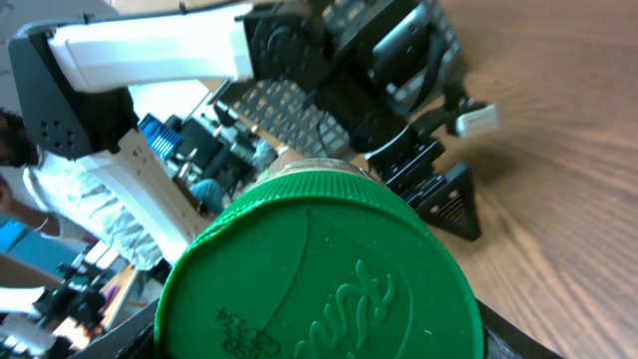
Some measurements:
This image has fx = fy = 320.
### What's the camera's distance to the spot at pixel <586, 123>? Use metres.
Approximately 0.350 metres.

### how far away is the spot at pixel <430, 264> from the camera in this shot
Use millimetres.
Approximately 62 millimetres.

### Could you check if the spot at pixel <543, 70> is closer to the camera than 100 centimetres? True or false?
True.

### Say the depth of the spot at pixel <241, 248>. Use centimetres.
Approximately 6.2 centimetres.

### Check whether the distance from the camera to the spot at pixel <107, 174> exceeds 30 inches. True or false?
False.

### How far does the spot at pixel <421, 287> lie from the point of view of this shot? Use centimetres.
Approximately 6.2 centimetres.

